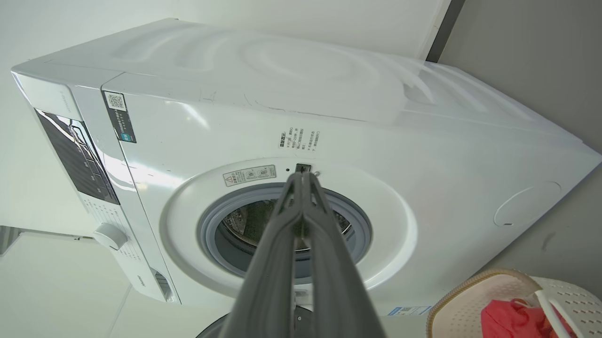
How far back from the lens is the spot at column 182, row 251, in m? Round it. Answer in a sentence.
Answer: The z-distance from the camera to the spot at column 182, row 251 is 0.48 m.
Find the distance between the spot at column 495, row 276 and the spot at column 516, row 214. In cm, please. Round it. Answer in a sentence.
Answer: The 3D distance between the spot at column 495, row 276 and the spot at column 516, row 214 comes to 12 cm.
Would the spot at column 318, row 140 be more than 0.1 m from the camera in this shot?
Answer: Yep
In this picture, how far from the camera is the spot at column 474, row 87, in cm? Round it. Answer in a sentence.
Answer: From where the picture was taken, the spot at column 474, row 87 is about 55 cm away.
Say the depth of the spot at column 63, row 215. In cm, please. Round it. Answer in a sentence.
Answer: The camera sees the spot at column 63, row 215 at a depth of 113 cm.
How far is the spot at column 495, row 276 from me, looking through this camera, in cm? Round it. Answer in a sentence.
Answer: The spot at column 495, row 276 sits 37 cm from the camera.
